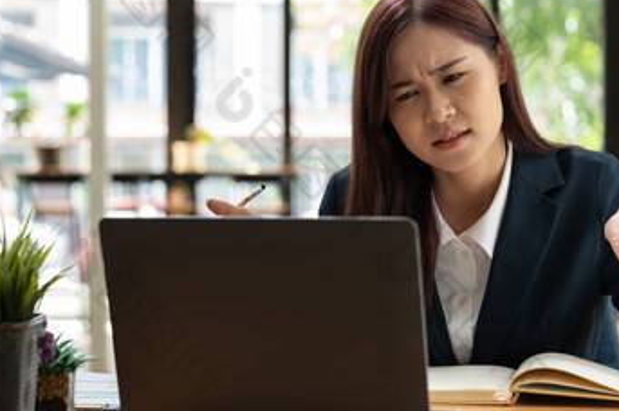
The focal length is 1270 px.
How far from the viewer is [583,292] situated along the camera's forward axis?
6.03 ft

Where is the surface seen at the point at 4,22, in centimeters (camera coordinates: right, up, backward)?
(-226, 136, -930)

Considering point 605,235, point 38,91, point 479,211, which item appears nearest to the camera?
point 605,235

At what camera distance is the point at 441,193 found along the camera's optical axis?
6.65ft

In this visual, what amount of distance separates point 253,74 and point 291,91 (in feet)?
1.14

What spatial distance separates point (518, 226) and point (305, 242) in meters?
0.69

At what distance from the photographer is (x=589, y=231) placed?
6.10ft

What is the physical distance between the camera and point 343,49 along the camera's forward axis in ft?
33.9

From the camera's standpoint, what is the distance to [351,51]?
1041 cm

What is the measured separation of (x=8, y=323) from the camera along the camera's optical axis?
140 centimetres

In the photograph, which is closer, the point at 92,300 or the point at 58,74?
the point at 92,300

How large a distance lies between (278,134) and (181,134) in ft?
2.62

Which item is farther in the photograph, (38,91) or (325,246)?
(38,91)

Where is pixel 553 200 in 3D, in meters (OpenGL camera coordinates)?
(0.36, 0.01, -1.89)

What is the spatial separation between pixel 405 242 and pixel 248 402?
0.25 metres

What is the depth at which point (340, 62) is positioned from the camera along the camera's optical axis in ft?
33.9

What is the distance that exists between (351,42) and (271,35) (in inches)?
25.8

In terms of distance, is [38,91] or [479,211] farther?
[38,91]

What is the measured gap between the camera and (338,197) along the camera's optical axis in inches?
83.6

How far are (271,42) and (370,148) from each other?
846 cm

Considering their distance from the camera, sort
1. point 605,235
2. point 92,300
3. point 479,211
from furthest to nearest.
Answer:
point 92,300, point 479,211, point 605,235

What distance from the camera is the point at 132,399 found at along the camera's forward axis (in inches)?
54.6

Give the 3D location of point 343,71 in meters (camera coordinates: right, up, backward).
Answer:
(0.28, 1.10, -10.35)
